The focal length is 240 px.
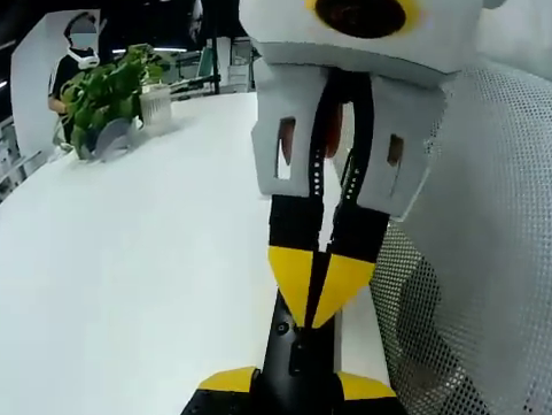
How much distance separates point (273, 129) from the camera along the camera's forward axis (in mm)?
104

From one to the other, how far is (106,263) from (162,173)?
18.8cm

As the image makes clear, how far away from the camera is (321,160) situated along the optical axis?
0.116 metres

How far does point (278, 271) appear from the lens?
4.60 inches

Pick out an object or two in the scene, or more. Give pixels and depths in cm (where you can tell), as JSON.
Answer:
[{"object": "small white container", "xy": [156, 106], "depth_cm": 48.4}, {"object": "smooth white tabletop", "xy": [114, 300], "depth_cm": 16.1}, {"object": "slim black remote", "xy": [297, 398], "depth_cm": 8.3}, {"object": "leafy green plant", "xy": [108, 93]}]

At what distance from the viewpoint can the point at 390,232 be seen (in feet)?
0.599

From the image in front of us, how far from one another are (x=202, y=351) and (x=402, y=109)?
17.2 centimetres

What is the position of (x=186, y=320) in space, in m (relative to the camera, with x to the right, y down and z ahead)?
(-0.066, 0.077, 0.151)

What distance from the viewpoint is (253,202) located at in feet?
0.878

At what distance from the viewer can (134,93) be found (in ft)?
1.442

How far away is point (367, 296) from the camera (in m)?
0.163

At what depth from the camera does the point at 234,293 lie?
17.0 centimetres

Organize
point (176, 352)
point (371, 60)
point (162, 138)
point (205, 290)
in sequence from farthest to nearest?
point (162, 138) > point (205, 290) > point (176, 352) > point (371, 60)

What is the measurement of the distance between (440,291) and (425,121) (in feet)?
0.342

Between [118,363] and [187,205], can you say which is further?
[187,205]

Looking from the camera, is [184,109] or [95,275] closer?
[95,275]

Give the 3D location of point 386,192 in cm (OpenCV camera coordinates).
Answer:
(4.9, -0.8, 10.1)

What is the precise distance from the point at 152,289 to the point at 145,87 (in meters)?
0.488
